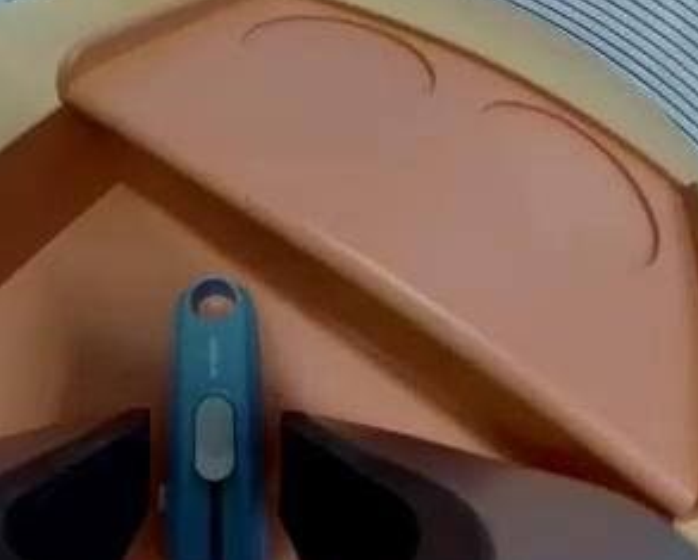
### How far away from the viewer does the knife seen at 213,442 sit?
3.4 inches

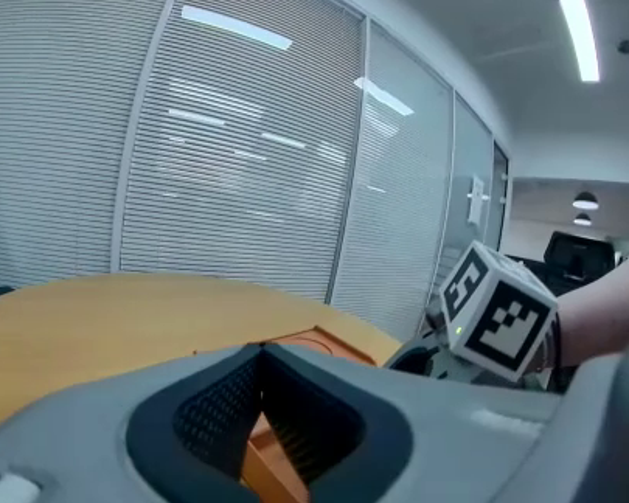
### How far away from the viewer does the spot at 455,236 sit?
82.1 inches

